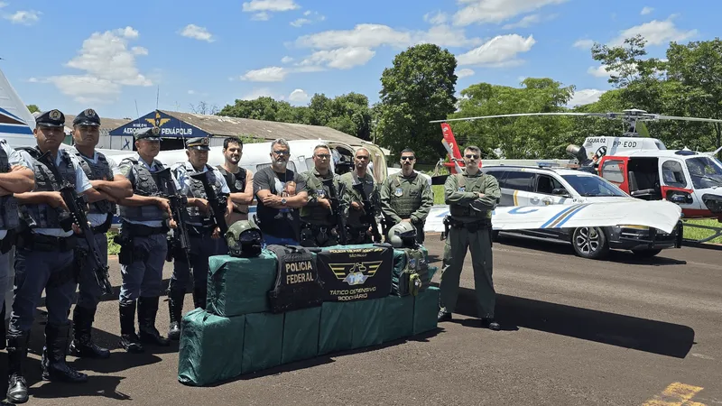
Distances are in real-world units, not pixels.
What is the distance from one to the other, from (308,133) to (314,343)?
140ft

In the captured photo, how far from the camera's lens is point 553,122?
4772 cm

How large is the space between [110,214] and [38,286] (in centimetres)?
100

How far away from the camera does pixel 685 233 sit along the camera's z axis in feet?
55.0

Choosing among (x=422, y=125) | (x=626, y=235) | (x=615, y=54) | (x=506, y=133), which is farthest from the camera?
(x=422, y=125)

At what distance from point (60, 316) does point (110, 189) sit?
1098mm

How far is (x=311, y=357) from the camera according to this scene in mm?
5594

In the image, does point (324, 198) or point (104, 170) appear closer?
point (104, 170)

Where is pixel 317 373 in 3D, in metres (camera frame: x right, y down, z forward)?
(-0.38, 1.47, 5.21)

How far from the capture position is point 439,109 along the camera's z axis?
5962 centimetres

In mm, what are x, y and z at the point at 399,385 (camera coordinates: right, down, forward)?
(316, 1504, 4988)

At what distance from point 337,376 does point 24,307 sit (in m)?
2.50

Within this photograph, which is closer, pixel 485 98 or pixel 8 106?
pixel 8 106

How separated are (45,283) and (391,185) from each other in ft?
13.4

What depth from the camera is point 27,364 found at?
17.4ft

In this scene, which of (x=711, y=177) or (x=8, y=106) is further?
(x=711, y=177)

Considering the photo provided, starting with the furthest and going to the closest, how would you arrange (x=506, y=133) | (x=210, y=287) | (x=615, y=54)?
1. (x=506, y=133)
2. (x=615, y=54)
3. (x=210, y=287)

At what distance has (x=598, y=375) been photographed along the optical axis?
17.7ft

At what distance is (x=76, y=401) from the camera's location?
4.45m

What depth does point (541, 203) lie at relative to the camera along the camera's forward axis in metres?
13.3

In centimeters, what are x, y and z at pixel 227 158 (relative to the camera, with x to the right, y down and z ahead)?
(-147, -49, 669)

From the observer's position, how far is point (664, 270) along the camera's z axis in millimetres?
11500

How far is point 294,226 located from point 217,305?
70.3 inches
